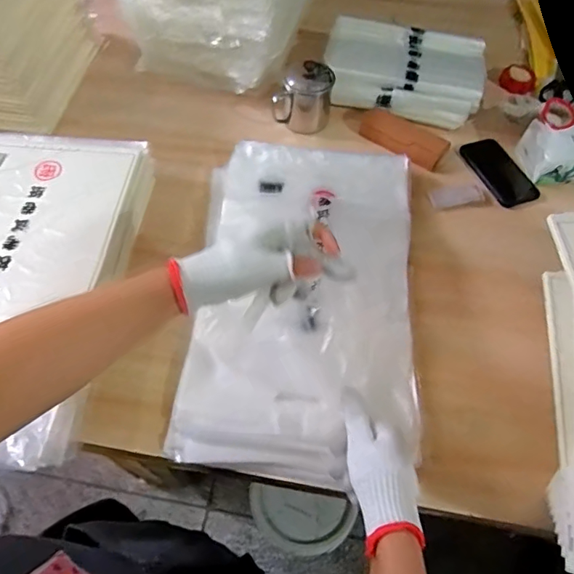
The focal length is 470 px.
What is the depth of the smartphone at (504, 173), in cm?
83.7
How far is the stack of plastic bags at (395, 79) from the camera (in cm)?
88.6
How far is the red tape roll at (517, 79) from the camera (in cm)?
93.9
